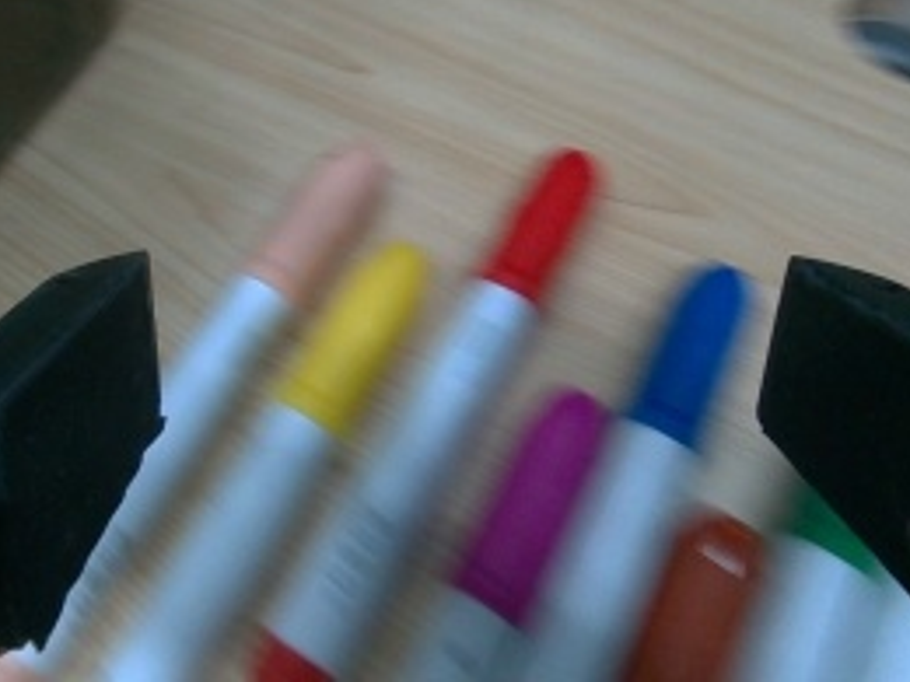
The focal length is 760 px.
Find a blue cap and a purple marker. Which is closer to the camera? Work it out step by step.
Blue cap: at (670, 400), depth ≈ 15.3 cm
Purple marker: at (470, 638), depth ≈ 13.0 cm
Depths: 13.0 < 15.3
Answer: purple marker
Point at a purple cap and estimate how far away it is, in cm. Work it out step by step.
Pixel: (505, 557)
Endpoints: (486, 604), (585, 395)
Size in pixels = √((585 - 486)² + (604 - 395)²) = 231 px
Real size ≈ 4.5 cm
Depth = focal length × real size / size in pixels = 760 × 4.5 / 231 = 14.8 cm
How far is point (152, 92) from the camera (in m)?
0.210
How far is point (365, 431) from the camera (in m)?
0.163
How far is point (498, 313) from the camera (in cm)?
16.3
